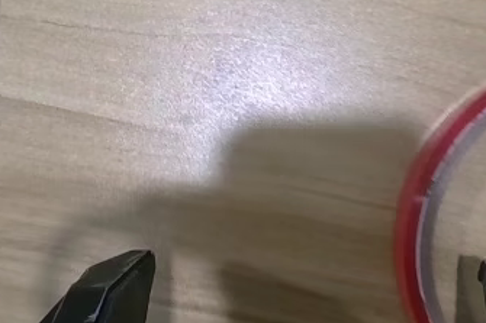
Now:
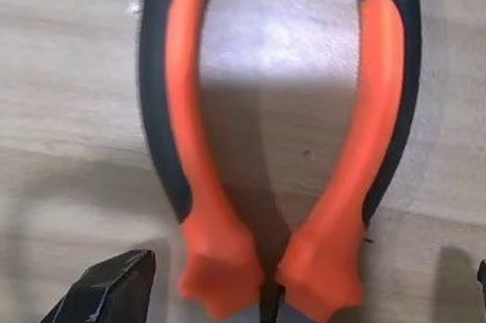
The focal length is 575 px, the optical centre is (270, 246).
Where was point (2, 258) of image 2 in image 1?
out of view
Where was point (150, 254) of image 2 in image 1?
on the gripper
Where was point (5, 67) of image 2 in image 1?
out of view
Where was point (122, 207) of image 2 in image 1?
out of view
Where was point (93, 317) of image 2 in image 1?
on the gripper
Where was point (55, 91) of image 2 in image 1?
out of view
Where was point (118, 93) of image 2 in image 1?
out of view
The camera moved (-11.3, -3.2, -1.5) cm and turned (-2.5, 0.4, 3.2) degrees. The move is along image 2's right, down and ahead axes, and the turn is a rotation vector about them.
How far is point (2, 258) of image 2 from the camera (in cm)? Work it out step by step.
In image 1: out of view, so can't triangulate
Depth ≈ 15.1 cm
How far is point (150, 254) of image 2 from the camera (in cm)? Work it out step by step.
In image 1: it moves with the camera, so can't triangulate
Depth ≈ 13.3 cm
